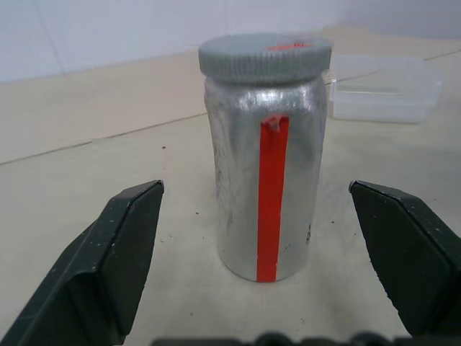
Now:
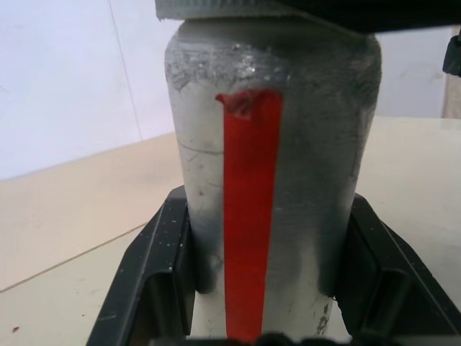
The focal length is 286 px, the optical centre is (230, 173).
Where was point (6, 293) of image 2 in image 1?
[114, 139]
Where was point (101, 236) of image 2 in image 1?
[185, 111]
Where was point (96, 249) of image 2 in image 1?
[181, 120]
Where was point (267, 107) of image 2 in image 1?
moved
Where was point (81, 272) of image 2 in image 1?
[171, 134]
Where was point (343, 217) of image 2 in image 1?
on the gripper
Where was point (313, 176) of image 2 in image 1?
moved
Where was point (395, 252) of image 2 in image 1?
on the gripper
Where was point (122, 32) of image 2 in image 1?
out of view
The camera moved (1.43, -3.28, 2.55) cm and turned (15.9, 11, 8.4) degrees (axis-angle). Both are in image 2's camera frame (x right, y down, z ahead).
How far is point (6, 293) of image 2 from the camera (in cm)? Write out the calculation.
In image 1: (114, 139)
Lens distortion: too large to triangulate
Depth ≈ 21.5 cm
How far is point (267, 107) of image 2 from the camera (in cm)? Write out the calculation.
In image 1: it moved, so can't triangulate
Depth ≈ 5.6 cm
